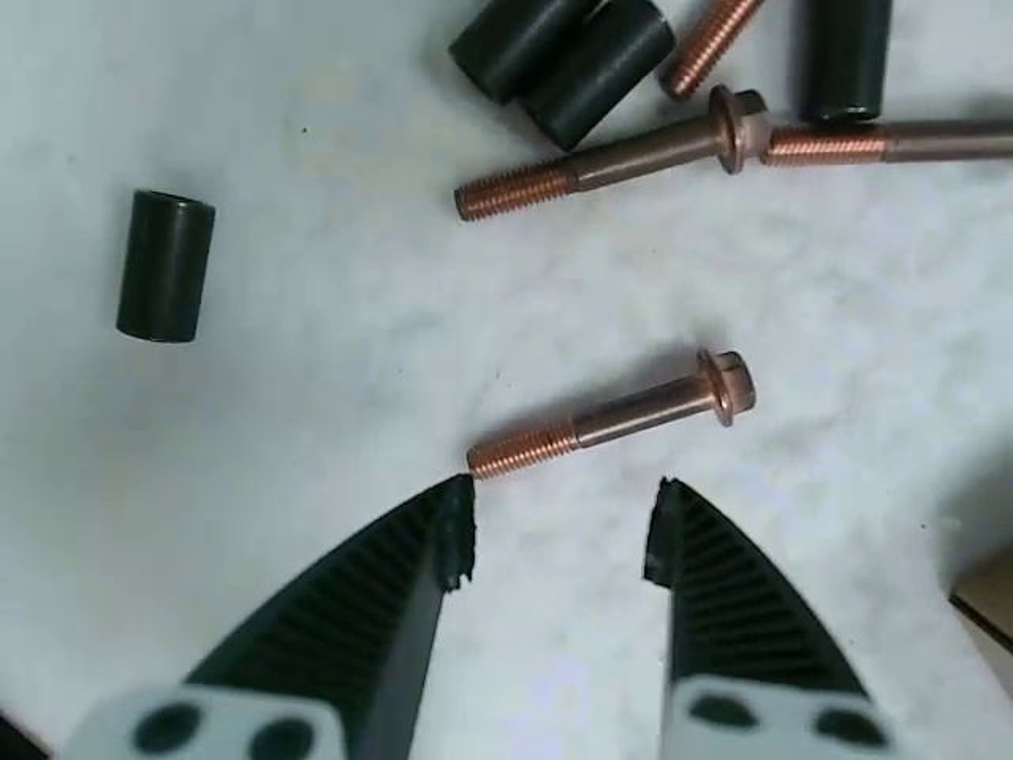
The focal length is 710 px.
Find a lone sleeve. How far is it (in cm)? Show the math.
Position in the image: (166, 263)
Edge pixels: (152, 341), (176, 194)
Apparent span = sqrt((176 - 152)^2 + (341 - 194)^2) = 149 px
True span ≈ 3.4 cm
Distance = focal length * true span / apparent span = 710 * 3.4 / 149 = 16.2 cm
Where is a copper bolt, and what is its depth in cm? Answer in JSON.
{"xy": [610, 415], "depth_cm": 17.8}
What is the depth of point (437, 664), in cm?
20.3
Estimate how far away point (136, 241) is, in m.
0.162
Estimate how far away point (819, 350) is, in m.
0.183
